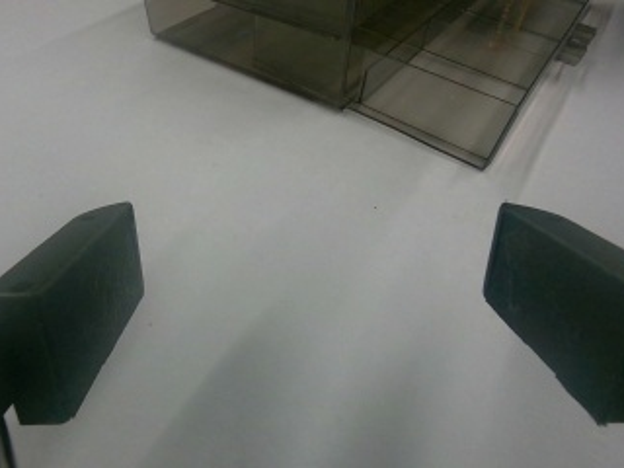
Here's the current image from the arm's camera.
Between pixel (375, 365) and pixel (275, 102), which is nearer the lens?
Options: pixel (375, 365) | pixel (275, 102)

pixel (375, 365)

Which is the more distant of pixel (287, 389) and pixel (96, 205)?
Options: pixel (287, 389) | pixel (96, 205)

pixel (96, 205)

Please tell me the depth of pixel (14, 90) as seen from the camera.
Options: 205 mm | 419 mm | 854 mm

205 mm

